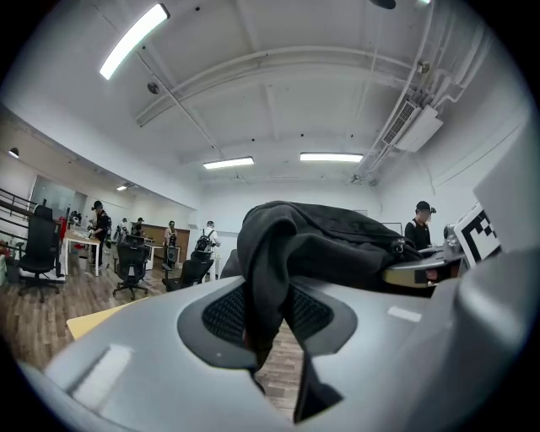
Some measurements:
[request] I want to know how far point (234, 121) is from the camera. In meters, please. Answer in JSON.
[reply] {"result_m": 2.13}
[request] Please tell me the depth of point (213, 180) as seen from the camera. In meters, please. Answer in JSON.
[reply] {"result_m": 3.94}
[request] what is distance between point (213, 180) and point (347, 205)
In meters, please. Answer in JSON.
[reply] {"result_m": 4.16}
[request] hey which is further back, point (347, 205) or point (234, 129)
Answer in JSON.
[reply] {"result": "point (347, 205)"}
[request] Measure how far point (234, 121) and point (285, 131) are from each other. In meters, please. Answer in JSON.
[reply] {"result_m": 1.02}
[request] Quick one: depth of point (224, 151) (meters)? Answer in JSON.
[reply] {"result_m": 2.90}
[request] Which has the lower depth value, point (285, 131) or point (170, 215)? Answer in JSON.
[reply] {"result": "point (285, 131)"}
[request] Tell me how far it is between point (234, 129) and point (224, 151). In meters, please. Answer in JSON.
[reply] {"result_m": 0.72}
